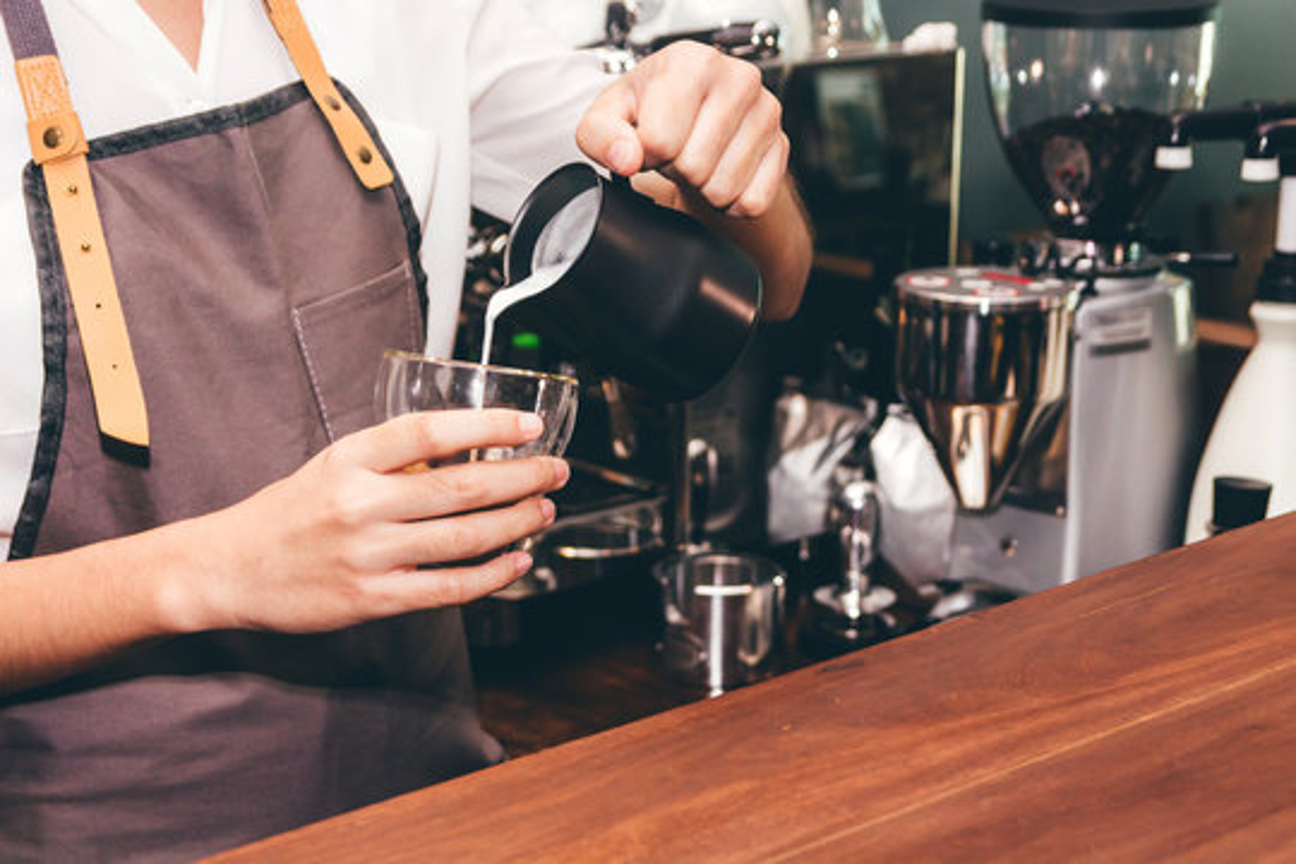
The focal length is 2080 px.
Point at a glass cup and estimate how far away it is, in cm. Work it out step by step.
Position in the image: (478, 392)
Edge pixels: (380, 378), (574, 416)
Size in the image = sqrt((574 - 380)^2 + (416 - 378)^2) = 198 px
Physical size: about 8.1 cm
Depth = focal length * physical size / size in the image = 2080 * 8.1 / 198 = 85.1 cm
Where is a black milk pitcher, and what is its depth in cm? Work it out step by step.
Position in the image: (632, 284)
Edge pixels: (522, 207), (738, 356)
Size in the image = sqrt((738 - 522)^2 + (356 - 207)^2) = 262 px
Physical size: about 11.5 cm
Depth = focal length * physical size / size in the image = 2080 * 11.5 / 262 = 91.3 cm
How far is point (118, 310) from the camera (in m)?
0.952
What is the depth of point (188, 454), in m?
0.983
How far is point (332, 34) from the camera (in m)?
1.077
